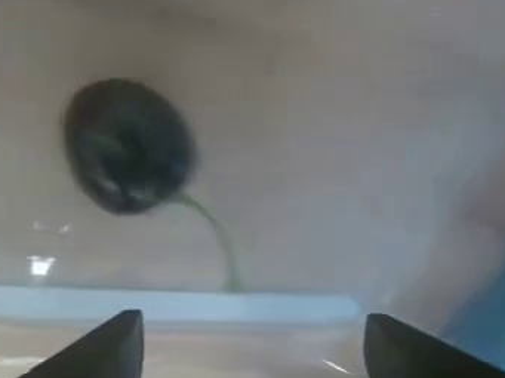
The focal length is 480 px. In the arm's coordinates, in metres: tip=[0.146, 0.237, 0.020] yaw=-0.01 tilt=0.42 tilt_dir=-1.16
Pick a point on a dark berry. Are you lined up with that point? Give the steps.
Dark berry: pixel (126, 146)
Spot straight below the gripper: (233, 237)
Error right in the image ≈ -0.025 m
Error up in the image ≈ 0.032 m
Image right, in the arm's axes = (cos(yaw), sin(yaw)) = (cos(-0.01), sin(-0.01)) = (1.000, -0.010)
Image up, in the arm's axes = (-sin(yaw), cos(yaw)) = (0.010, 1.000)
Move = error right · image right + error up · image up = -0.025 · (1.000, -0.010) + 0.032 · (0.010, 1.000) = (-0.025, 0.032) m
Goal = tip + move = (0.146, 0.237) + (-0.025, 0.032) = (0.121, 0.269) m
Distance to move = √((-0.025)² + 0.032²) = 0.041 m
Lined up (within 0.02 m)? 0.041 ≥ 0.02, so no
